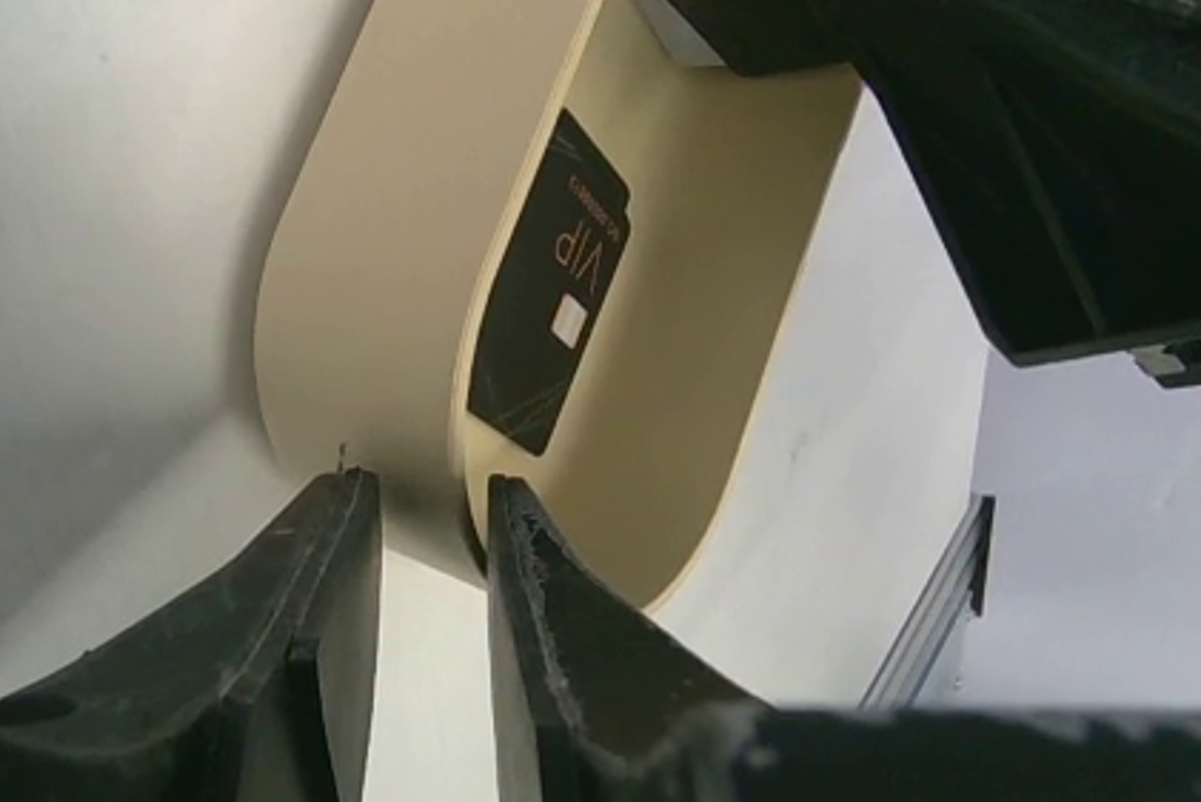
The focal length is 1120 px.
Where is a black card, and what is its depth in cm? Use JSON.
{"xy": [571, 238], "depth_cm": 21.7}
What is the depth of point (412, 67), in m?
0.154
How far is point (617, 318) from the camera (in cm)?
23.2
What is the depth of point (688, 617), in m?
0.335
